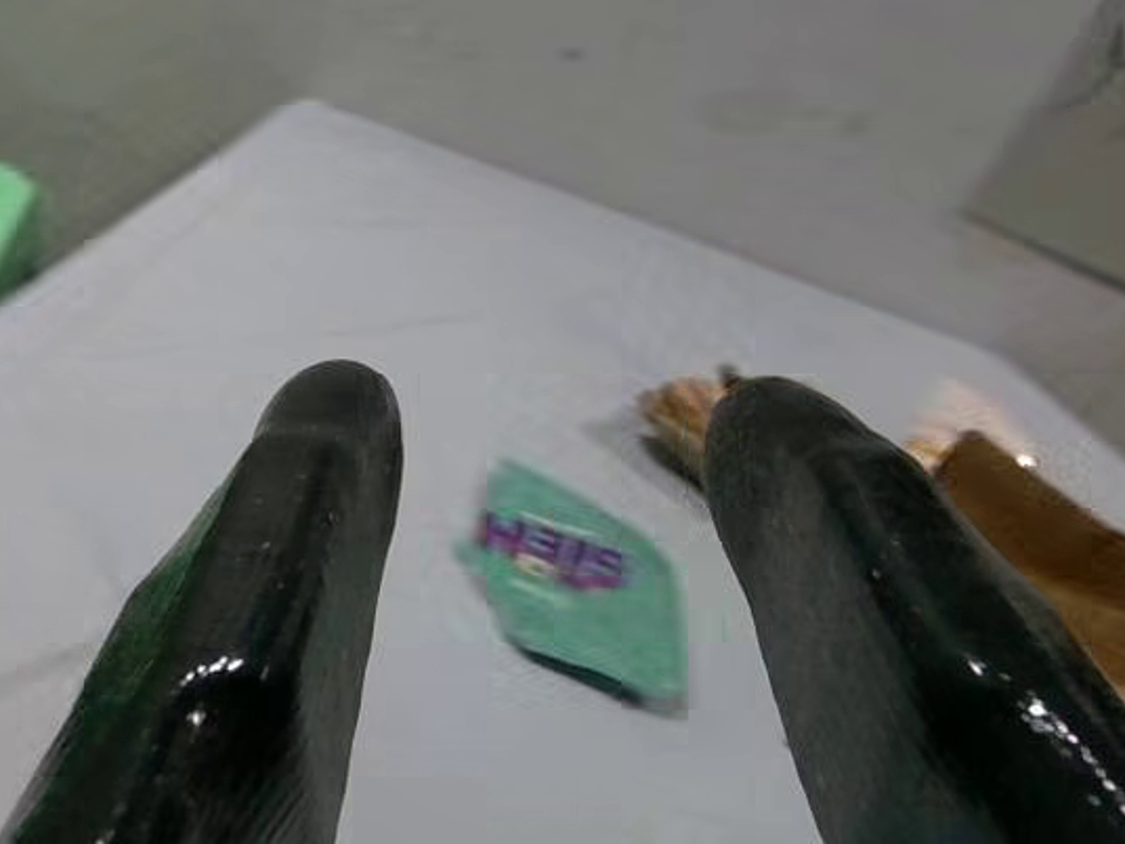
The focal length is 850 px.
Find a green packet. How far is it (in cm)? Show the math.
Pixel: (576, 578)
Edge pixels: (471, 533), (685, 640)
Size in pixels = sqrt((685 - 471)^2 + (640 - 533)^2) = 239 px
Physical size ≈ 7.7 cm
Distance = focal length * physical size / size in pixels = 850 * 7.7 / 239 = 27.4 cm
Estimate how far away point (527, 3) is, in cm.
84.3
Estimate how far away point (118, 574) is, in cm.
21.6
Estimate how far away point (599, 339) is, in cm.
49.8
